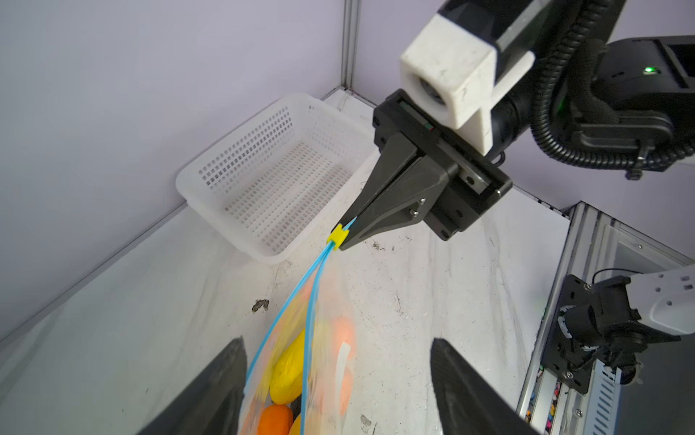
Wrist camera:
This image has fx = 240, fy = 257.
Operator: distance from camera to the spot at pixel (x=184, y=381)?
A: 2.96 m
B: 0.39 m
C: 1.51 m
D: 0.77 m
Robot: B
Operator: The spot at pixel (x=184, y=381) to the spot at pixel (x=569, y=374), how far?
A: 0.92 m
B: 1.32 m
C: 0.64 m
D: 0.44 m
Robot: C
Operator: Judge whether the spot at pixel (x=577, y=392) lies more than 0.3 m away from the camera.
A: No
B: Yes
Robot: B
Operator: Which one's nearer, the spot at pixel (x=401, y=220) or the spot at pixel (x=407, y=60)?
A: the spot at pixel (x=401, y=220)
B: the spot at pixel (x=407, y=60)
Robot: B
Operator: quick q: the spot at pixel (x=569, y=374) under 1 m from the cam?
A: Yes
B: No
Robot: A
